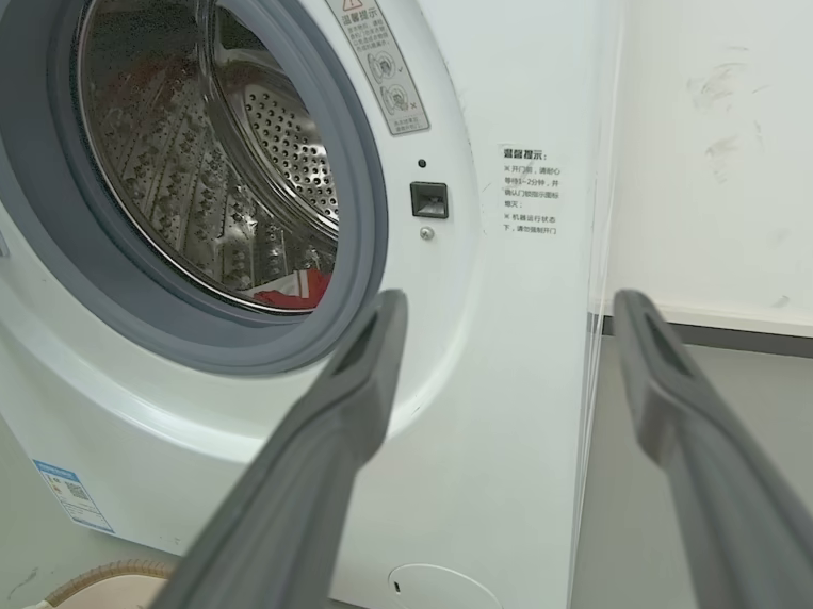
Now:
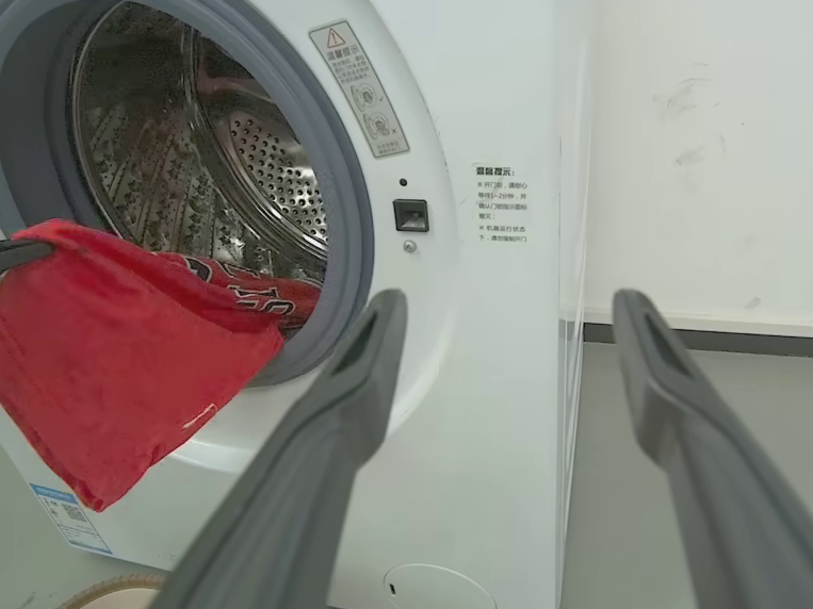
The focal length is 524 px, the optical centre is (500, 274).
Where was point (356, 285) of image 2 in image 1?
[368, 273]
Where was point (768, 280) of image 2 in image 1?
[798, 279]
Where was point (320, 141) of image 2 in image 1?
[332, 114]
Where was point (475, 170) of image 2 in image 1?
[503, 153]
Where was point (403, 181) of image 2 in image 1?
[421, 162]
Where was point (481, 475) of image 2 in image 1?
[493, 478]
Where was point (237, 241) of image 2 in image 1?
[249, 219]
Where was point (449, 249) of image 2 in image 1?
[469, 238]
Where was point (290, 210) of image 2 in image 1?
[304, 188]
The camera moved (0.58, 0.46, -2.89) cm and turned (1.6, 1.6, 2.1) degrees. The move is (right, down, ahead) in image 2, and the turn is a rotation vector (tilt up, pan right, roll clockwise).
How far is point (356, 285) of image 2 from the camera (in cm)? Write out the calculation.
Same point in image 1: (368, 273)
Lens distortion: small
With the camera's turn undone = (368, 273) rotated by (-1.6, -1.6, -2.1) degrees = (353, 293)
Shift in y = 293 - 285 = 8 px, too small to triangulate
Depth ~ 37.6 cm
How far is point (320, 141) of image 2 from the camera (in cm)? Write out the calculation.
Same point in image 1: (332, 114)
Lens distortion: small
With the camera's turn undone = (332, 114) rotated by (-1.6, -1.6, -2.1) degrees = (312, 135)
Shift in x = 312 - 320 = -8 px, too small to triangulate
Depth ~ 32.9 cm
